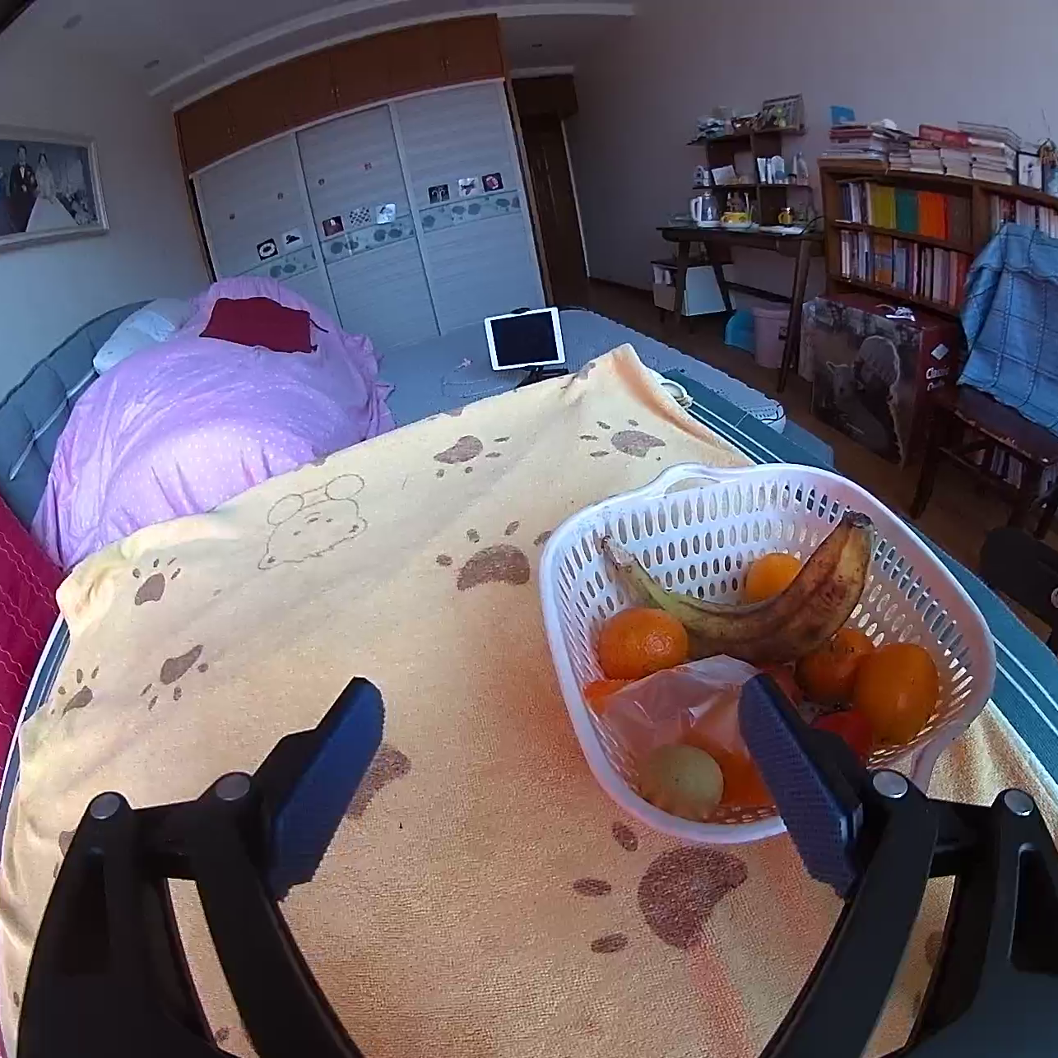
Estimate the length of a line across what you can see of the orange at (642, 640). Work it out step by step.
True span: about 4.0 cm
Edges: (597, 656), (683, 627)
Span in pixels = sqrt((683 - 597)^2 + (656 - 627)^2) = 91 px
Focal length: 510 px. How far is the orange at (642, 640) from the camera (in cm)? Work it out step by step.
Distance = focal length * true span / span in pixels = 510 * 4.0 / 91 = 22.4 cm
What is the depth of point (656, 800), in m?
0.14
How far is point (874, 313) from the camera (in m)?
1.41
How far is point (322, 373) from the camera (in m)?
1.26
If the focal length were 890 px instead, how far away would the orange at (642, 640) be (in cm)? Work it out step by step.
Distance = focal length * true span / span in pixels = 890 * 4.0 / 91 = 39.1 cm
